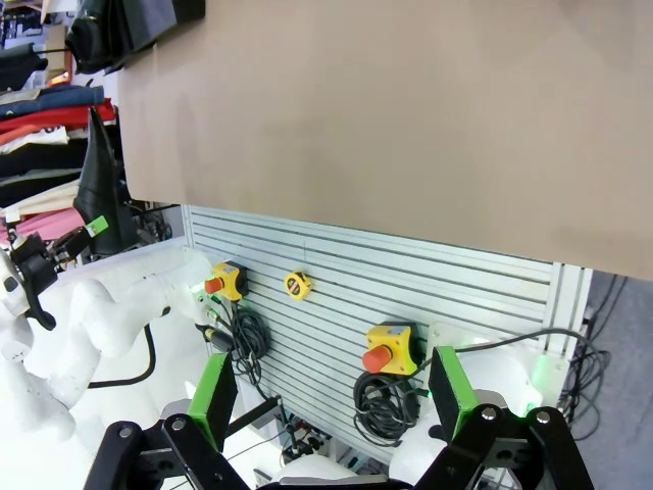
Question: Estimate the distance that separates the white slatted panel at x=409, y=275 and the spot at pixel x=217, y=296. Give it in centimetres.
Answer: 57.6

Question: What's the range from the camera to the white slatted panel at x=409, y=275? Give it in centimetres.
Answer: 61.1

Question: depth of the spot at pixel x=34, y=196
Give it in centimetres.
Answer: 139.6

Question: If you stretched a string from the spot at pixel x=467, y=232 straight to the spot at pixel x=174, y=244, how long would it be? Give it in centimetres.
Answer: 207.7

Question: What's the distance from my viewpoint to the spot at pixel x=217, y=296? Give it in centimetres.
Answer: 98.0

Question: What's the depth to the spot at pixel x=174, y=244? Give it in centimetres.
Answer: 215.7

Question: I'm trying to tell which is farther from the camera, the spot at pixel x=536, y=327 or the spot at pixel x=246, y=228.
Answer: spot at pixel x=246, y=228

